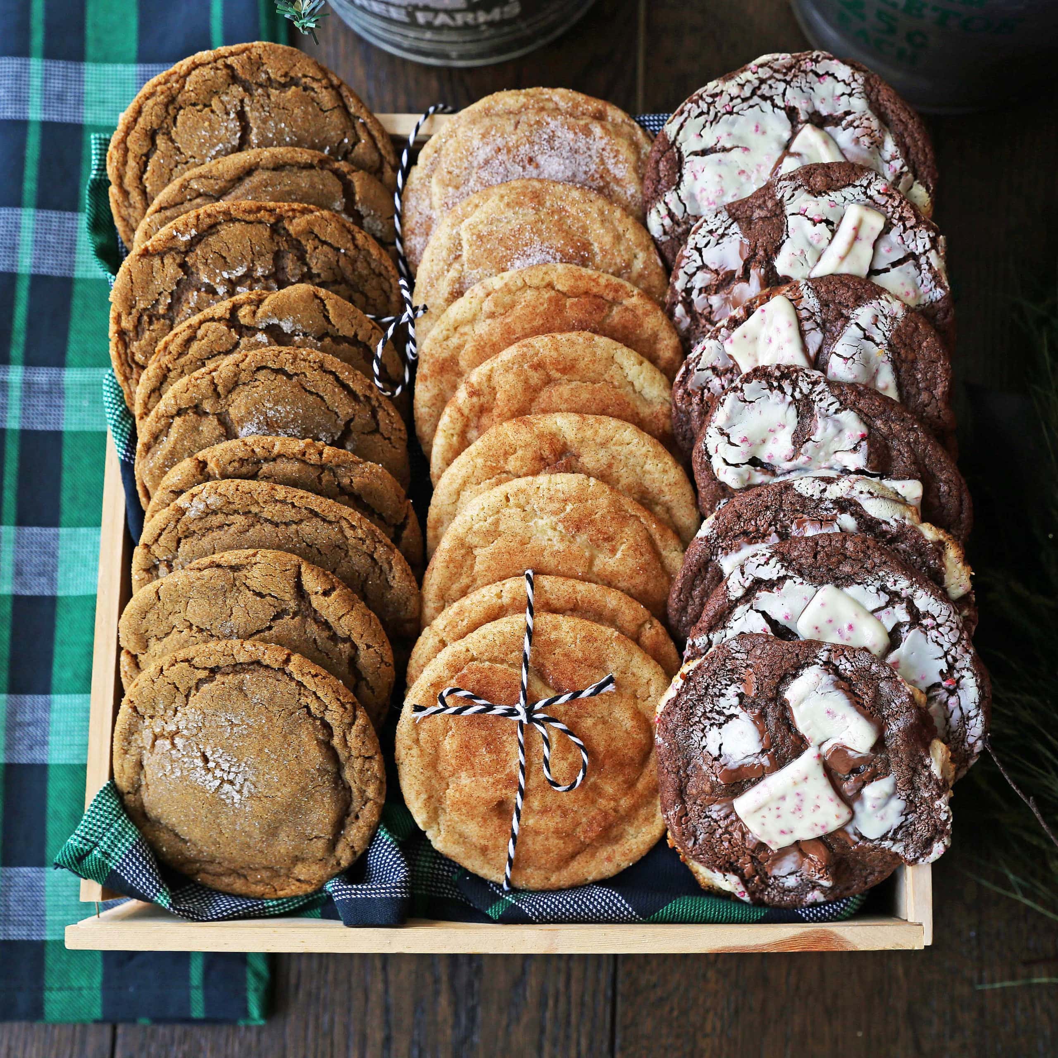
Q: Roughly how far is the wooden crate at (415, 933) from the chocolate peppermint cookie at (815, 518) in the actual scene?
A: Approx. 181 mm
Q: From the camera, how far is the chocolate crinkle cookie at (859, 617)?
A: Approx. 475 mm
Q: How long do you think the chocolate crinkle cookie at (859, 617) is?
A: Approx. 85 mm
Q: How wide must the gripper open to fit around the wooden crate?
A: Approx. 266 mm
Q: So how far away from us is the chocolate peppermint cookie at (815, 518) in this picture?
A: Approx. 484 mm
